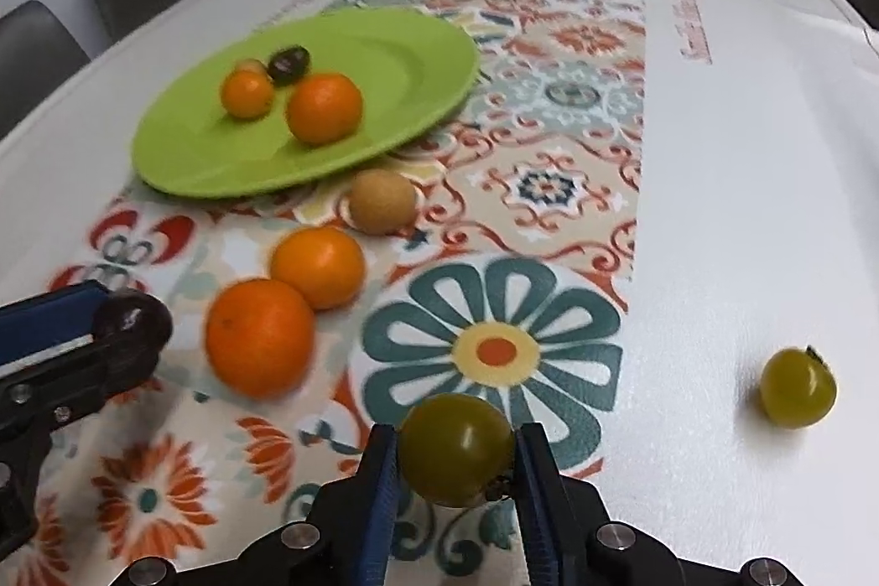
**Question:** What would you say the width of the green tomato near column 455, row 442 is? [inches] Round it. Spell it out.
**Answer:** One inch

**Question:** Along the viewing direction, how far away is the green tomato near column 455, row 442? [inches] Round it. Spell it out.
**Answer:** Four inches

